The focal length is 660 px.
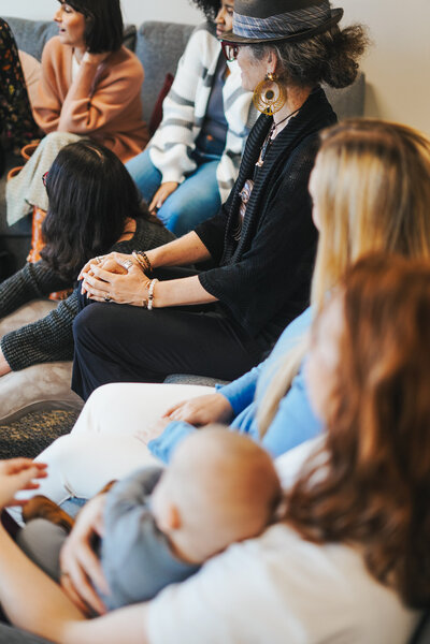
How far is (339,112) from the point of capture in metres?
2.81

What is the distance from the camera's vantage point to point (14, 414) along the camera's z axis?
185 cm

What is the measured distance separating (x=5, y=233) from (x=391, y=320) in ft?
7.54

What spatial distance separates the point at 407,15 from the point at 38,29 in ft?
5.65

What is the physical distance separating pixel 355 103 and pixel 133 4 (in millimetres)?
1249

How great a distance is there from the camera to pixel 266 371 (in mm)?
1163

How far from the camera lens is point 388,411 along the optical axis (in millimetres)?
677

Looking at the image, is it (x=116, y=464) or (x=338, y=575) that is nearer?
(x=338, y=575)

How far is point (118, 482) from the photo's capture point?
97cm

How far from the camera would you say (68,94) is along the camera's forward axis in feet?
9.04

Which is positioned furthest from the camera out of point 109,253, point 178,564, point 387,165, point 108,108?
point 108,108

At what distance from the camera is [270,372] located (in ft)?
3.69

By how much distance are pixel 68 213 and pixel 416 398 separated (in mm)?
1497

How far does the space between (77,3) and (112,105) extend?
1.31ft

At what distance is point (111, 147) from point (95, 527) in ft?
7.31

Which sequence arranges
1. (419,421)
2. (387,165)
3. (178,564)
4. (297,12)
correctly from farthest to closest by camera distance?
(297,12)
(387,165)
(178,564)
(419,421)

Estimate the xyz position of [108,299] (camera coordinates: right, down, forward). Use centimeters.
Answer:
(-28, -6, 174)

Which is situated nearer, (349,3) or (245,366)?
(245,366)

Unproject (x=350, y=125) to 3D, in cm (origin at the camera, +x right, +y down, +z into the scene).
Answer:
(21, -30, 102)

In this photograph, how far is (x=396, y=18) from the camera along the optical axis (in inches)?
113

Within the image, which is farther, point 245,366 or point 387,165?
point 245,366

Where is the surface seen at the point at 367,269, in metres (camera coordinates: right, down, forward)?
(0.17, -0.06, 0.72)

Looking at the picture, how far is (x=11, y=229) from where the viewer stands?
267 centimetres
